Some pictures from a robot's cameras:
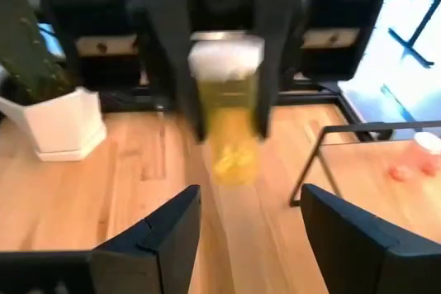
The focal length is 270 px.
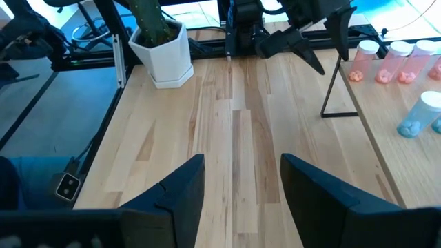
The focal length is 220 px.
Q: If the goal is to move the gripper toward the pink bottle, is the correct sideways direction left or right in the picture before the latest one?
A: right
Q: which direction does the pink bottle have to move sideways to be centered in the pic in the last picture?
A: left
